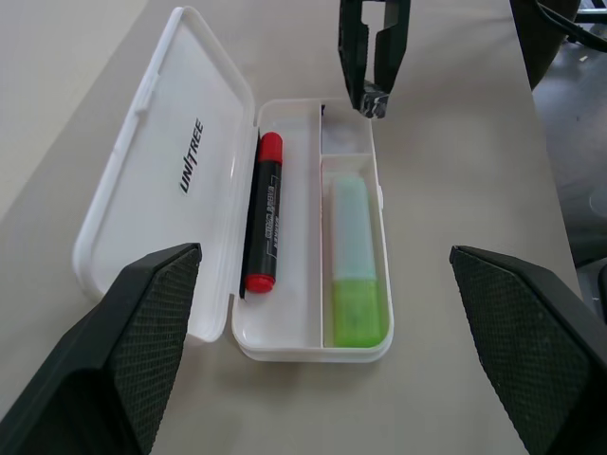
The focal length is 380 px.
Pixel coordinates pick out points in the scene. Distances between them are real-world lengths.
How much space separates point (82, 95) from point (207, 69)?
233 mm

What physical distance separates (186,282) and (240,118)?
19.7 cm

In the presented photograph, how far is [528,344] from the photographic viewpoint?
68 mm

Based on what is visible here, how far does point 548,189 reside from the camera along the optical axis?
0.26 m

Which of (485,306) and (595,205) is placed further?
(595,205)

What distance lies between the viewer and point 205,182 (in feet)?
0.70

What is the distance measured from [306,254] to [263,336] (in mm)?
59

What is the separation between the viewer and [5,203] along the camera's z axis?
32.7 centimetres

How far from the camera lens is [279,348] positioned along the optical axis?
20.5 cm

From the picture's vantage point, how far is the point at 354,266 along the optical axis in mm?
230

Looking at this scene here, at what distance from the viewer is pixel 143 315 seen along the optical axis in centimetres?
6.6

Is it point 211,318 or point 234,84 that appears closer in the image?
point 211,318

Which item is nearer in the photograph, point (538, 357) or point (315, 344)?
point (538, 357)

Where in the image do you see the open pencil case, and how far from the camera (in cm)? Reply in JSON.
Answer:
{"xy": [191, 171], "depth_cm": 20.2}

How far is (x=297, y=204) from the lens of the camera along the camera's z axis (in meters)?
0.26

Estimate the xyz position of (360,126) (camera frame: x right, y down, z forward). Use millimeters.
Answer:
(45, -80, 293)

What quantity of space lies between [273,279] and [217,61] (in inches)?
5.89

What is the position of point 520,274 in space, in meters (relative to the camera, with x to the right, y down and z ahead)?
(0.043, 0.009, 0.073)
